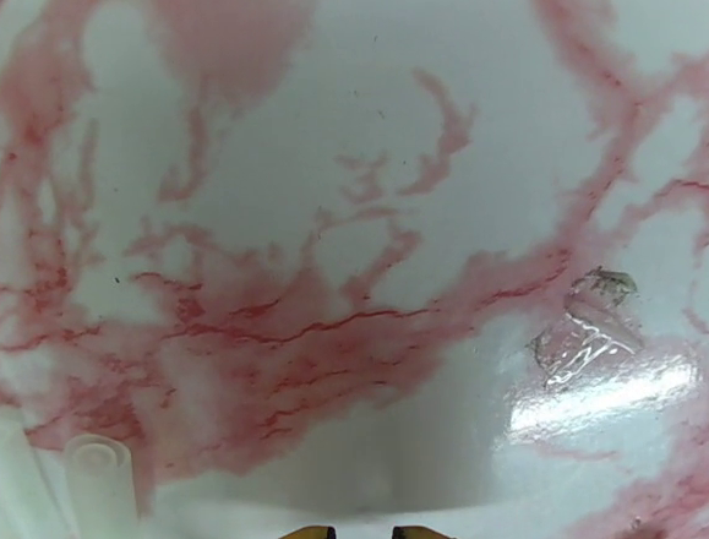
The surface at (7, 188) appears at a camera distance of 84 mm.
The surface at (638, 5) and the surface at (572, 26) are 14 mm apart.
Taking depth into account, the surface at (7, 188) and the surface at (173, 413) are 56 mm apart.
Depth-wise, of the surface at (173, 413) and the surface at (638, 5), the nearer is the surface at (638, 5).
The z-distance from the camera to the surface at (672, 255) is 80 mm.
